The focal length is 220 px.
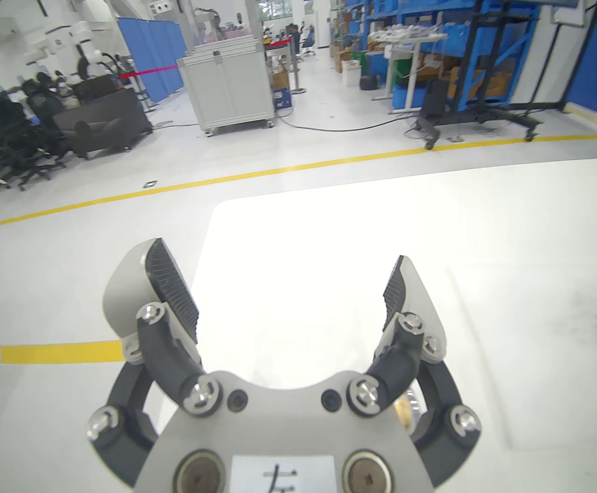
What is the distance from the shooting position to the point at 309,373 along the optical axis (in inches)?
9.27

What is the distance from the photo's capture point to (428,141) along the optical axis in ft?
6.080

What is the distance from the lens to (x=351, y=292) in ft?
0.961

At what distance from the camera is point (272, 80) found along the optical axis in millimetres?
2840

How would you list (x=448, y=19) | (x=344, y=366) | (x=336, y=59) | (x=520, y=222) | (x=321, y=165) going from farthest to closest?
1. (x=336, y=59)
2. (x=448, y=19)
3. (x=321, y=165)
4. (x=520, y=222)
5. (x=344, y=366)

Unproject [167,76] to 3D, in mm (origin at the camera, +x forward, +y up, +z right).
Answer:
(5321, 4296, -3087)

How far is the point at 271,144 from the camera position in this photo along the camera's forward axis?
2.385 m

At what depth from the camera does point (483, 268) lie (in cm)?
28.8

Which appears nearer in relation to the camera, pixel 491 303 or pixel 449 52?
pixel 491 303

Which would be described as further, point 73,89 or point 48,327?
point 73,89

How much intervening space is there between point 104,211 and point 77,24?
7.848 feet

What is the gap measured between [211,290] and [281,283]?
0.103m

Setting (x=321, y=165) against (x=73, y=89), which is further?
(x=73, y=89)

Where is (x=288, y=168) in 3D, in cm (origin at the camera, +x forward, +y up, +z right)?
(196.1, 70.1, -1.1)

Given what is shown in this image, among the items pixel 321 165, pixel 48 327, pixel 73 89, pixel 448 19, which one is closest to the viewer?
pixel 48 327

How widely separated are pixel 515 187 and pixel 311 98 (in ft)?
12.285

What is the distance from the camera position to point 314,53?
6.420 metres

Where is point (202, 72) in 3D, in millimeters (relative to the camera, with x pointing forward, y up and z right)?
(2297, 1888, -945)

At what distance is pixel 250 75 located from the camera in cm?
234.2

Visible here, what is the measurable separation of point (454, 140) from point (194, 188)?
2374mm

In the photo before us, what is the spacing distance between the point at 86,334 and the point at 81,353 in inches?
4.51

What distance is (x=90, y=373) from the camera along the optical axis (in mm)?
962

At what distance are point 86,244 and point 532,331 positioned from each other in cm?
230.5
